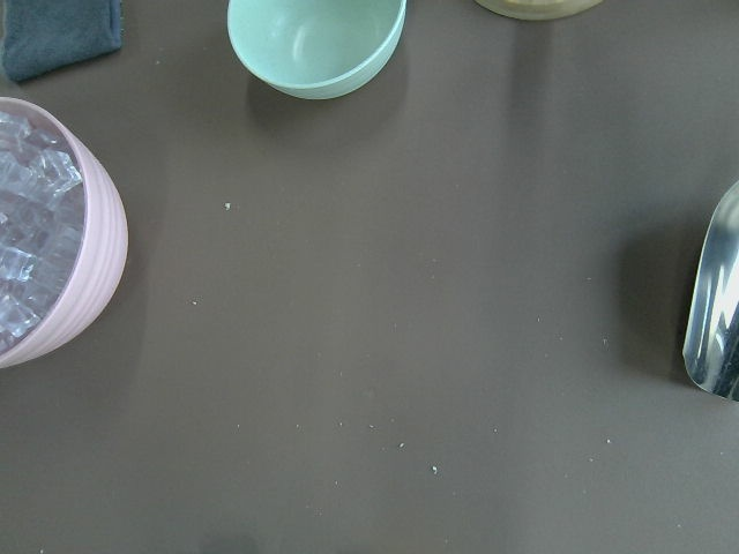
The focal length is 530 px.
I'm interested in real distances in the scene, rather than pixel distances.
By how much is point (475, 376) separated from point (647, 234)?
0.151 m

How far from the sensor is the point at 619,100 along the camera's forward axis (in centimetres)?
38.0

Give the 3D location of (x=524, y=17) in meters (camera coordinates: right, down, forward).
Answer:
(0.117, -0.195, 0.404)

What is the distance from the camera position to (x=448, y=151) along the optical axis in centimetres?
40.1

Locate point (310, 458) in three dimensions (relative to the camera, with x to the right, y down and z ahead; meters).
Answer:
(-0.044, 0.131, 0.382)

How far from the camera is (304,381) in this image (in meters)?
0.393

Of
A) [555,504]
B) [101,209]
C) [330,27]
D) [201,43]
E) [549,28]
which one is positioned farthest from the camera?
[201,43]

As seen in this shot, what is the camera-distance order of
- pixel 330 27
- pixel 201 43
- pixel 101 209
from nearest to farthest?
pixel 101 209
pixel 330 27
pixel 201 43

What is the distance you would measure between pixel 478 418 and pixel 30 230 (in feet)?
1.170

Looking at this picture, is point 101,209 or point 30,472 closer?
point 101,209

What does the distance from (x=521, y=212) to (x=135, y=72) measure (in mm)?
361

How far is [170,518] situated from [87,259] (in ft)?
0.659

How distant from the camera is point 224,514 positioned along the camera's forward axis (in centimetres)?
38.9

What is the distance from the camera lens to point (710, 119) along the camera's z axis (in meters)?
0.364

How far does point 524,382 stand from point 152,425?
0.922 ft

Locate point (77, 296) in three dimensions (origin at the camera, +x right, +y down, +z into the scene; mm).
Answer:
(-195, 14, 355)

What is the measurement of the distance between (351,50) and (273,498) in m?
0.345

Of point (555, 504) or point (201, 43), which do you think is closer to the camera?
point (555, 504)

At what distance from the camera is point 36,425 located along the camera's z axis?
1.429 feet

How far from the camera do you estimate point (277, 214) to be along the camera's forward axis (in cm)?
42.3

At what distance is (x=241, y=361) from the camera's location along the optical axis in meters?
0.407

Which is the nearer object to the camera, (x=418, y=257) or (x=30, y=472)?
(x=418, y=257)

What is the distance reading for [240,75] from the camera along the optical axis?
17.85 inches
